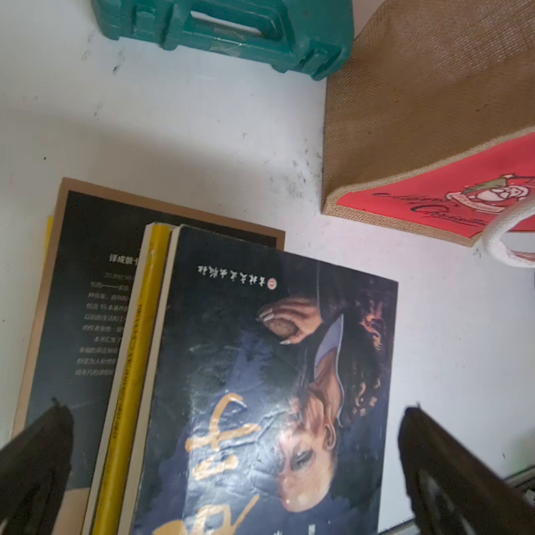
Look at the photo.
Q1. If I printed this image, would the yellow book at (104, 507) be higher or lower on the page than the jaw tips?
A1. The yellow book at (104, 507) is lower in the image.

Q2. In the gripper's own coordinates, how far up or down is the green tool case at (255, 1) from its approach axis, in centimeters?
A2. The up/down move of the end effector in its own frame that lines it up with the green tool case at (255, 1) is 13.2 centimeters up.

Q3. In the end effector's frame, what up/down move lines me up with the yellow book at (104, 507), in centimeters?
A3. The gripper's vertical error to the yellow book at (104, 507), expressed in its own frame, is 8.2 centimeters down.

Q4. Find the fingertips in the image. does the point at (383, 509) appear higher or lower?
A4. The point at (383, 509) is lower in the image.

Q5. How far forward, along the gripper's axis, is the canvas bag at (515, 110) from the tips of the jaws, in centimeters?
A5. 16.2 centimeters or so.

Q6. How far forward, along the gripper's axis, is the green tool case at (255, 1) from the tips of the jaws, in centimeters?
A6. 29.5 centimeters or so.

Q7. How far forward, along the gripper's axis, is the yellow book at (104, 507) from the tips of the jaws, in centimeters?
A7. 2.0 centimeters or so.

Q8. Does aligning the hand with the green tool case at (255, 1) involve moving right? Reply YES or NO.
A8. YES.

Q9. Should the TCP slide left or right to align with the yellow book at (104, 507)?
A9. Left, as far as I can tell.

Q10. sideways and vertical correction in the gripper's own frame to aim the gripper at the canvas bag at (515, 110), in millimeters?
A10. To line the gripper up with the canvas bag at (515, 110) in its own frame, it should move 180 millimeters to the right and 61 millimeters up.

